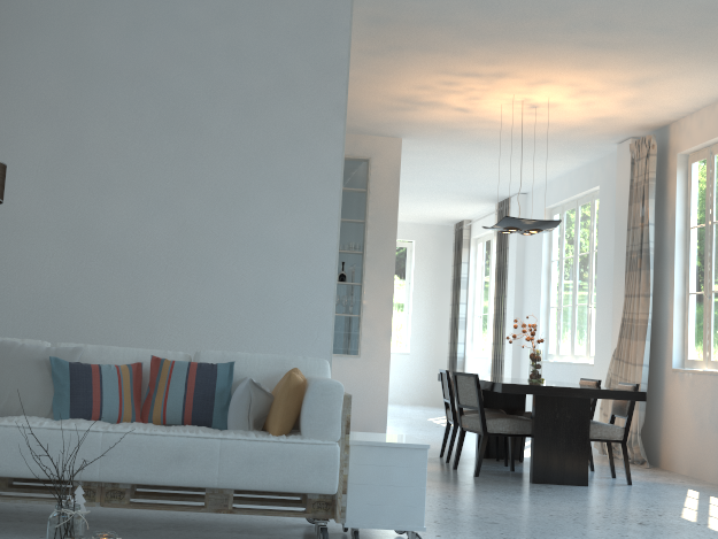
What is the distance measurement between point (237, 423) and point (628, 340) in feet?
20.3

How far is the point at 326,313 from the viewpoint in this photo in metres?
6.31

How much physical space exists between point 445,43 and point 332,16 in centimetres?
145

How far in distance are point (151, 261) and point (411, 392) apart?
40.8 ft

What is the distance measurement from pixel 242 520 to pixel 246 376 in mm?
751

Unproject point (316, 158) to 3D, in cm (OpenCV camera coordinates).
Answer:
(-27, -70, 637)

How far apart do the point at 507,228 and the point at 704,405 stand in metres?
2.23

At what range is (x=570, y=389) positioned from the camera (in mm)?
7594

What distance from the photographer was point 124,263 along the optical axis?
616 cm

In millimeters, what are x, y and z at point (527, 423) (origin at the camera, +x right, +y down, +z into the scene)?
(1307, 1193, 8066)

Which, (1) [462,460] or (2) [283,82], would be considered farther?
(1) [462,460]

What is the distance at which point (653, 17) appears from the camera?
6870 millimetres

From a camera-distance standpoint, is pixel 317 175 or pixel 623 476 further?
pixel 623 476

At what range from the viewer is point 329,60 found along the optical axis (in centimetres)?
642

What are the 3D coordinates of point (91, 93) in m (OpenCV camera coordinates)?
(-1.66, -1.09, 6.20)

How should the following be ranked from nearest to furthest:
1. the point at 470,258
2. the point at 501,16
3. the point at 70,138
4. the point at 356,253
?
the point at 70,138, the point at 501,16, the point at 356,253, the point at 470,258

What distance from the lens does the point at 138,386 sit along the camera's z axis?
5.02 meters

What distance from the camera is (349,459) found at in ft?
15.6

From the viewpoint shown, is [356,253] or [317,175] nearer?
[317,175]

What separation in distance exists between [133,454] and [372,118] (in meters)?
6.39

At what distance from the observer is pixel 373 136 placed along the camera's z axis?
1111 cm

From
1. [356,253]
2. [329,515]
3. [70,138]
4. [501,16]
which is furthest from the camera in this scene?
[356,253]

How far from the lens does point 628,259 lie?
10125mm
